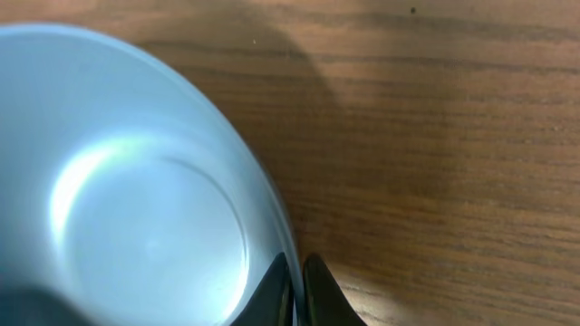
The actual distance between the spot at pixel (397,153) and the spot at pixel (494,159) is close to 0.038 m.
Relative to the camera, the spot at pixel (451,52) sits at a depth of 0.130 m.
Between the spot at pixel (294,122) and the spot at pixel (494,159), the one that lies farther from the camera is the spot at pixel (294,122).
